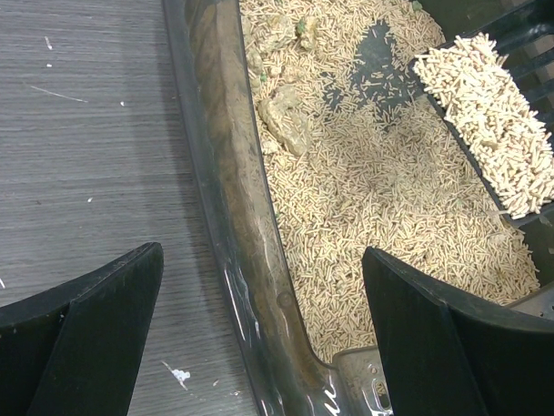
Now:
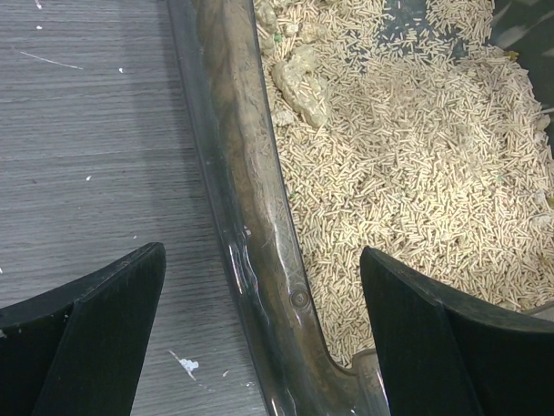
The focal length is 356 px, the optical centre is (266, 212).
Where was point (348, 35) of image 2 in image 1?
[325, 76]
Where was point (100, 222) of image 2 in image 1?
[100, 240]
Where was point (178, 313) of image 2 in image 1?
[171, 326]
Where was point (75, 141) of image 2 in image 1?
[79, 166]
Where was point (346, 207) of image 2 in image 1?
[325, 226]
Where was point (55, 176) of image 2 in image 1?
[58, 197]
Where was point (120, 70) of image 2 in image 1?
[121, 103]
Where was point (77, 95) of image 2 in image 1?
[82, 125]
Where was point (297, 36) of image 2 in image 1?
[280, 77]
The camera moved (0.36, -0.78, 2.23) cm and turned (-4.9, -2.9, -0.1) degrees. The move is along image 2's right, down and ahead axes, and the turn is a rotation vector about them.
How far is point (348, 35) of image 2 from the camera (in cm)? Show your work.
In image 1: (325, 76)
Lens distortion: small
Without the rotation = (325, 76) rotated by (4.9, 2.9, 0.1) degrees = (347, 38)
Parallax in y = 38 - 35 = 3 px, too small to triangulate
Estimated depth ≈ 24.8 cm
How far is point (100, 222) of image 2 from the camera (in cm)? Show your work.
In image 1: (100, 240)
Lens distortion: small
Without the rotation = (100, 240) rotated by (4.9, 2.9, 0.1) degrees = (122, 209)
Parallax in x = 122 - 100 = 22 px
Pixels from centre = 122 - 266 = -144 px
Depth = (focal length * move right - pixels from centre * move ahead) / parallax = (356 * 0.36 - (-144) * 2.23) / 22 = (128.16 - (-321.12)) / 22 = 449.28 / 22 = 20.4 cm
